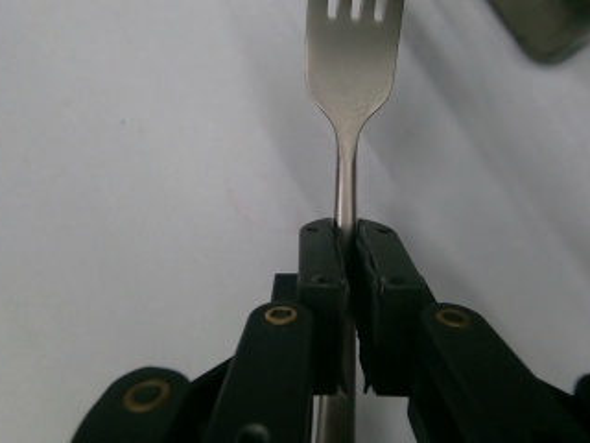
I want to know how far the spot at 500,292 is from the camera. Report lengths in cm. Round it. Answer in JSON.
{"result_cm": 13}

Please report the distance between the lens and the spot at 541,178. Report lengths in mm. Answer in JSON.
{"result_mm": 127}

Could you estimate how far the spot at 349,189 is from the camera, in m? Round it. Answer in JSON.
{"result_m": 0.10}

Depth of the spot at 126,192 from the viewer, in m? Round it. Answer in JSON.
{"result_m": 0.14}

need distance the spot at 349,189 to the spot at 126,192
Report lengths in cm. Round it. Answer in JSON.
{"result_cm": 8}

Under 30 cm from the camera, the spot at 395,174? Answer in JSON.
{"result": true}

